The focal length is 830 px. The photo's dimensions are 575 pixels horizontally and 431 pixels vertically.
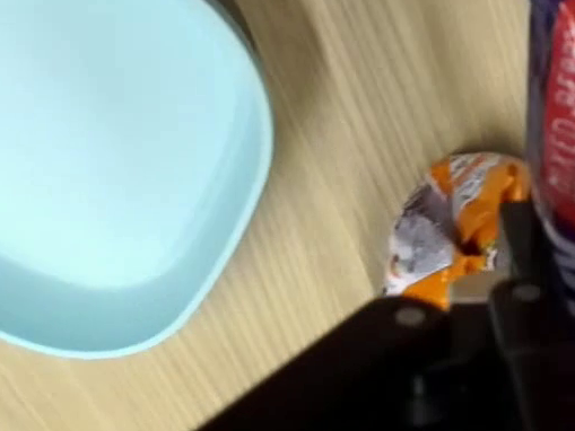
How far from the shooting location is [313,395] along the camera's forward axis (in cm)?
10.5

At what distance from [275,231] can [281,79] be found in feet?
0.227

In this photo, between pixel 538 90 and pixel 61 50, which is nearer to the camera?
pixel 538 90

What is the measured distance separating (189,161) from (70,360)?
133 millimetres

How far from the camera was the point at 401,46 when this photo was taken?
0.970ft

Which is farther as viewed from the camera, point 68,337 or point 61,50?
point 68,337

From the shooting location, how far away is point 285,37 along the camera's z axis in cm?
30.5

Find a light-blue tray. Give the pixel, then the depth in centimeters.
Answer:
(8, 98), 34.5 centimeters

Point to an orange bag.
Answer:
[459, 232]

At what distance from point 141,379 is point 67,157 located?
120 mm

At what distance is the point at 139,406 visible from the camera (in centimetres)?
42.4

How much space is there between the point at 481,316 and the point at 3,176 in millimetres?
280

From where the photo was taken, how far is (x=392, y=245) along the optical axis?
0.308 meters

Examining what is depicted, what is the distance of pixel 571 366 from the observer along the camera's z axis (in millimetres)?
98

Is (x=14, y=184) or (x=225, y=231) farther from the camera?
(x=14, y=184)

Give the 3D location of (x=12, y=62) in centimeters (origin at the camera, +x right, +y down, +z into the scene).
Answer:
(-10.4, -5.9, 33.7)

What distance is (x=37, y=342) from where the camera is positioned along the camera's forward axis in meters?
0.369

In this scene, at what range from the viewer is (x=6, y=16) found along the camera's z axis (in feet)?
1.072

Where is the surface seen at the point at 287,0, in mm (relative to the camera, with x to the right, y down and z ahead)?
(0, -77, 298)
